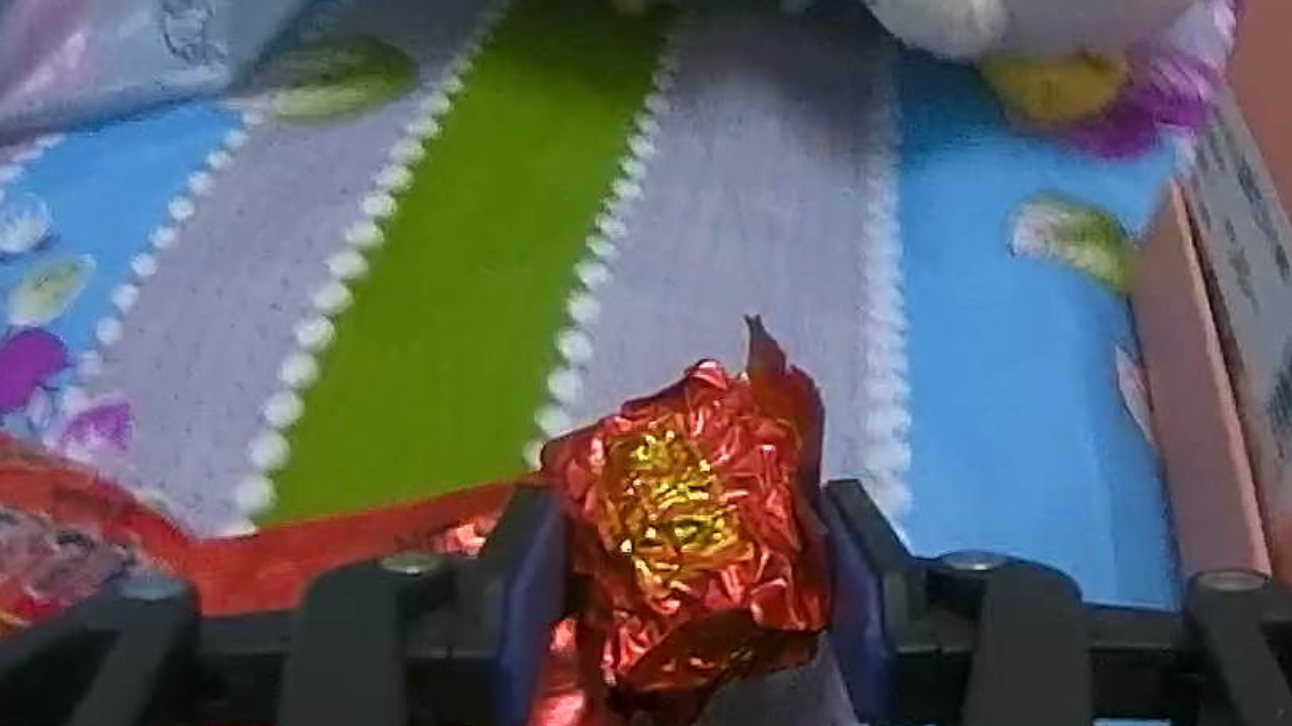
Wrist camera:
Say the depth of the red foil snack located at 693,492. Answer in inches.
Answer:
5.4 in
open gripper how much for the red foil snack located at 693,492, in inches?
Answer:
1.3 in
